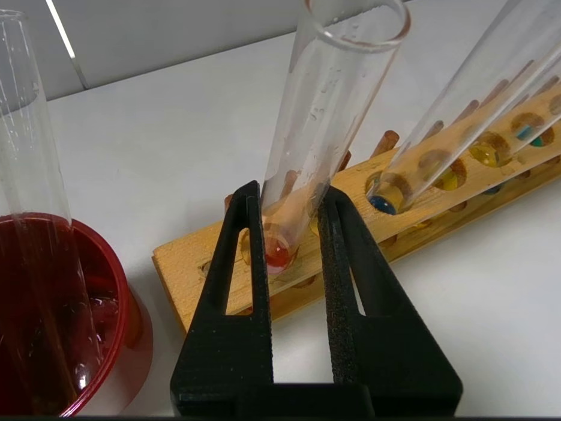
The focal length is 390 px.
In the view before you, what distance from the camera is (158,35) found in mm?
287

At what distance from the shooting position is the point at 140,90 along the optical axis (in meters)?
0.29

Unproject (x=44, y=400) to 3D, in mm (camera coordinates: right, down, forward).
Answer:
(-114, 92, 178)

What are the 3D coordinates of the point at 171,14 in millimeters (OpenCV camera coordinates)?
(-81, -144, 279)

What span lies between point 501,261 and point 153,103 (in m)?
0.27

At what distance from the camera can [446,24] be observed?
0.37 meters

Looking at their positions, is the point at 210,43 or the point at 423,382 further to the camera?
the point at 210,43

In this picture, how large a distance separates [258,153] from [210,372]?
0.22 meters

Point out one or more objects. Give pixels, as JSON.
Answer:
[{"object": "dark red cup", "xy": [5, 324]}]

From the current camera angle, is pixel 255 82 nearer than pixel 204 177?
No

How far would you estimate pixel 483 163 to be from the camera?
7.66 inches

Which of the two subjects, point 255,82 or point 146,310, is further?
point 255,82

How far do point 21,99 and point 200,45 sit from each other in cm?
14.0

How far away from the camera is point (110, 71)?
29.0cm

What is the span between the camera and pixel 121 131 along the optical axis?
26.9 centimetres

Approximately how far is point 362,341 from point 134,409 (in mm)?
167

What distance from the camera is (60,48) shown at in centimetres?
25.6

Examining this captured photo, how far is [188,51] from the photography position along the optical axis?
12.29 inches
